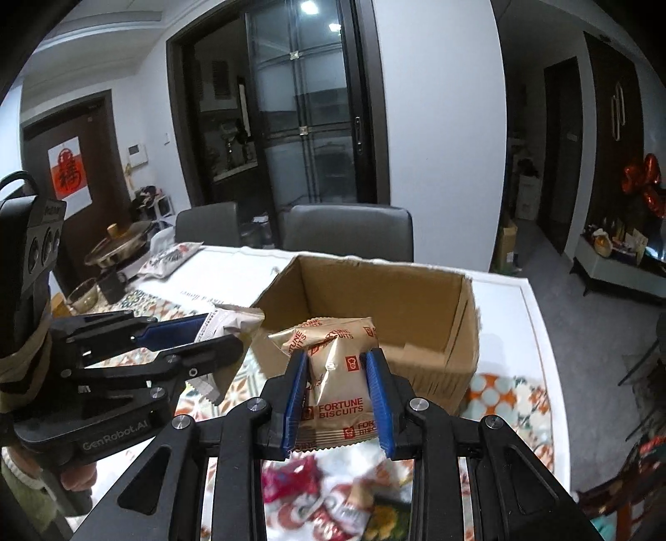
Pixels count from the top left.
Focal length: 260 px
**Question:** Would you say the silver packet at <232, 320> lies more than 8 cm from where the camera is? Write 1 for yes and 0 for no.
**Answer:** 1

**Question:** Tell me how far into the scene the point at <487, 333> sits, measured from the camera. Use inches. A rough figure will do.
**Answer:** about 16 in

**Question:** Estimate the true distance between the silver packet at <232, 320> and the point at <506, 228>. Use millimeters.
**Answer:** about 1420 mm

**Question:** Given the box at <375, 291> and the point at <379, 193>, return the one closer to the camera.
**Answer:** the box at <375, 291>

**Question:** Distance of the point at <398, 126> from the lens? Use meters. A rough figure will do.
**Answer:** about 1.04 m

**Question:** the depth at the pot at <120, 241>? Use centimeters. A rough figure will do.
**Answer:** about 64 cm

